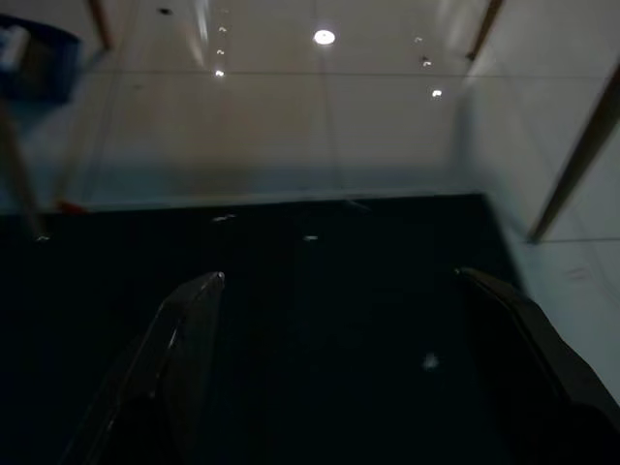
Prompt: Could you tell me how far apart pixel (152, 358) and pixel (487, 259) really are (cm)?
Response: 89.2

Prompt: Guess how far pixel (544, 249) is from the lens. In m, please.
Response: 0.888

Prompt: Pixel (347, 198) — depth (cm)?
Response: 90.8

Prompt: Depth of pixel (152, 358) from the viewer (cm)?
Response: 7.1

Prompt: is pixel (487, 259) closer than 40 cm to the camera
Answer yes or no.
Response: no

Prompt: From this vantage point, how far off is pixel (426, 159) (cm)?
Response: 98.1

